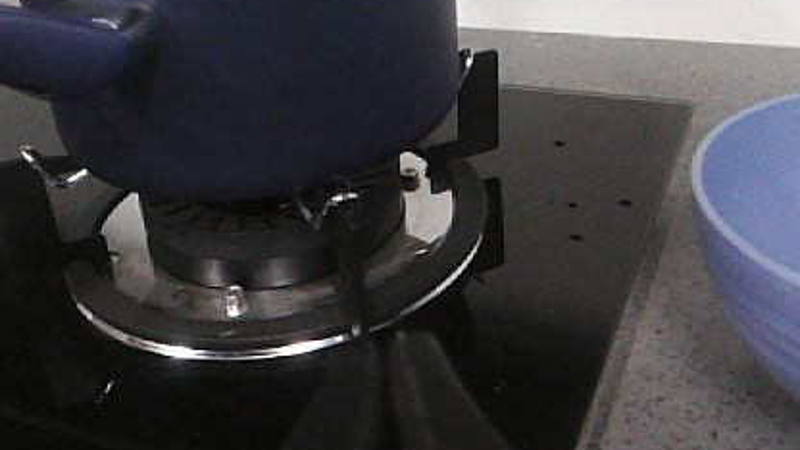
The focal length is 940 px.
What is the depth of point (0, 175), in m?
0.352
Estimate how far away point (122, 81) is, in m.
0.294
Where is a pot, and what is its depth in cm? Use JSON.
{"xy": [233, 25], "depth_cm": 28.5}
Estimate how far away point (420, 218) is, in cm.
39.5
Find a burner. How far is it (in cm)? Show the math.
Location: (139, 297)
Endpoints: (74, 294), (481, 236)
Span in pixels = √((481 - 74)² + (294 - 236)²) = 411 px
Real span ≈ 16.1 cm
Depth = focal length · real span / span in pixels = 940 · 16.1 / 411 = 36.8 cm
